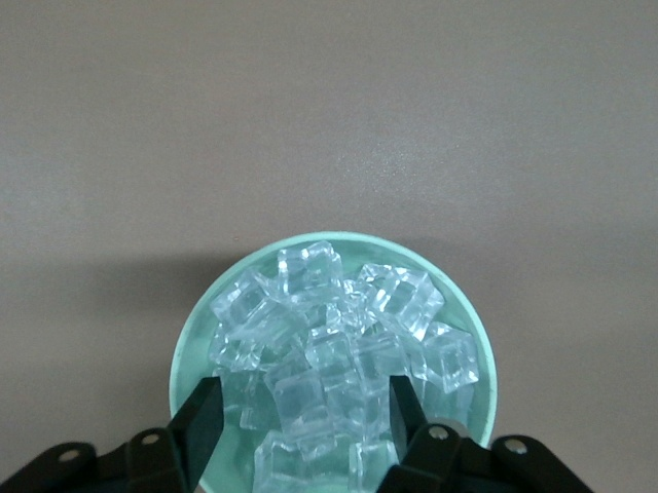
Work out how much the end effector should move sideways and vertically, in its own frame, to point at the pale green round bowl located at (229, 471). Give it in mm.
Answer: 34mm to the left; 40mm down.
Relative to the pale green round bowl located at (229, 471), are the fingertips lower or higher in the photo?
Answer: Higher.
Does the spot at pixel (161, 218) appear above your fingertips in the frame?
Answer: Yes.
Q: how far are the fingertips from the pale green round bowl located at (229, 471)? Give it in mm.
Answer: 53mm.
